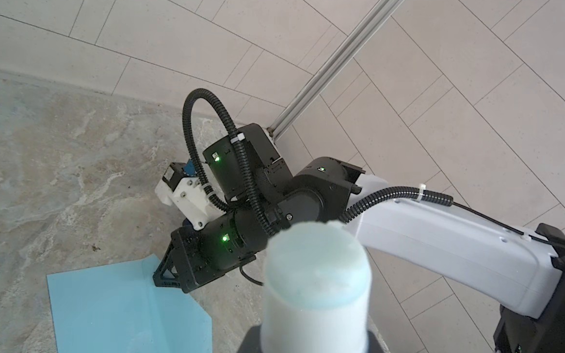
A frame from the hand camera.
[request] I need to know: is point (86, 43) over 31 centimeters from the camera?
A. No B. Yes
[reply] B.
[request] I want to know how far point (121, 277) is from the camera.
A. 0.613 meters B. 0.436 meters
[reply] B.
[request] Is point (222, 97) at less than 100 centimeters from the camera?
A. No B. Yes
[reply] B.
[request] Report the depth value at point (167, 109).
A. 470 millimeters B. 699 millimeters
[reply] B.
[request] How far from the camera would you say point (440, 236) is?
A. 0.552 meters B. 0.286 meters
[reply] B.
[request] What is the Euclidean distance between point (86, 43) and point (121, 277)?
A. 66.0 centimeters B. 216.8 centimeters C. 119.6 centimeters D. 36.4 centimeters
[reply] D.
